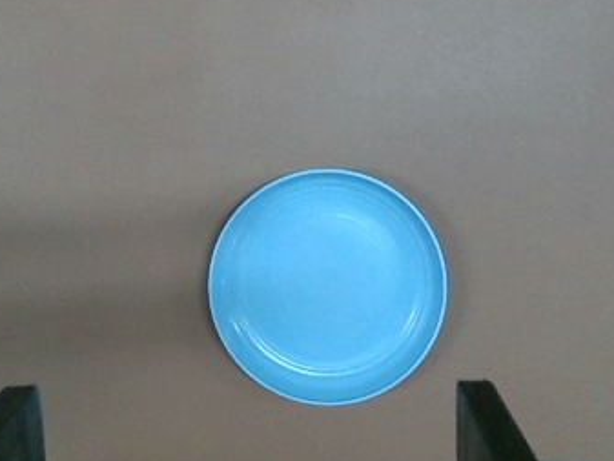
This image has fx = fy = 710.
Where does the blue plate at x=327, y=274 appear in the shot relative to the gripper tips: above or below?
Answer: above
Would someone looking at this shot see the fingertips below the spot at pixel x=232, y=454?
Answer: no
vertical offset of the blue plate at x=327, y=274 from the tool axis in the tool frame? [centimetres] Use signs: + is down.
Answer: 10.7
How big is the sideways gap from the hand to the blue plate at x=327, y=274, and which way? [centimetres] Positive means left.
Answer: -4.0
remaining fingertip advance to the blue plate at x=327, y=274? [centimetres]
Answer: 42.5
